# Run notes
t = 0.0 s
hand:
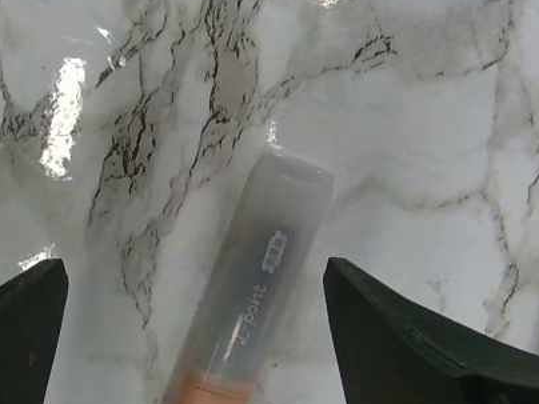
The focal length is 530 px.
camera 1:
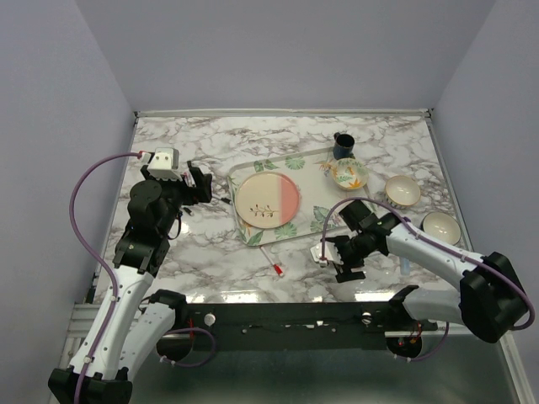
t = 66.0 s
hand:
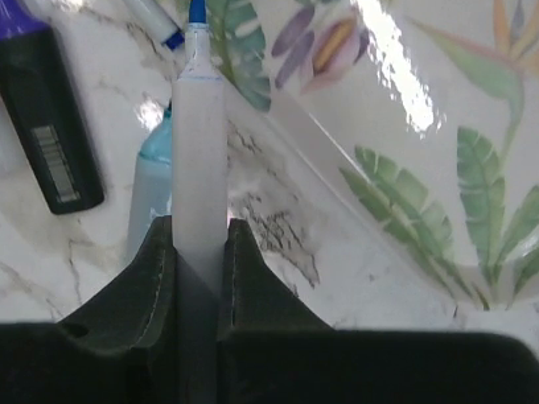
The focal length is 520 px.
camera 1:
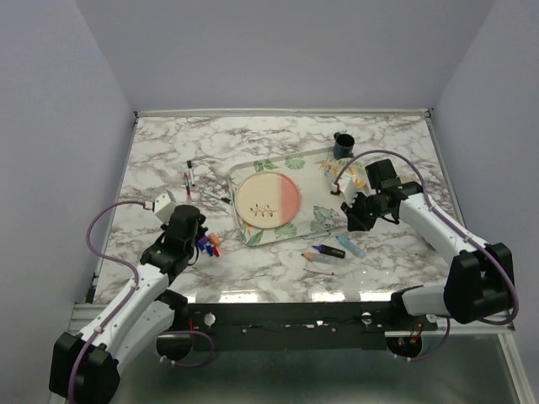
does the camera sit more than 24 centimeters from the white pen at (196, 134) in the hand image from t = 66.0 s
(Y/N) N
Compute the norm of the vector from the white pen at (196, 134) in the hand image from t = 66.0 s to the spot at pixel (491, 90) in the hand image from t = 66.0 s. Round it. 13 centimeters
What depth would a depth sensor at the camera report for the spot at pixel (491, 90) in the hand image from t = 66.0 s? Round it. 20 centimeters
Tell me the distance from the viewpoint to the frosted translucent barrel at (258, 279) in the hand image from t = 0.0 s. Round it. 16 centimeters
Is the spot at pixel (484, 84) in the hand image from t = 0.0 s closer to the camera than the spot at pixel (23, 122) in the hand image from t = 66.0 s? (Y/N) Y
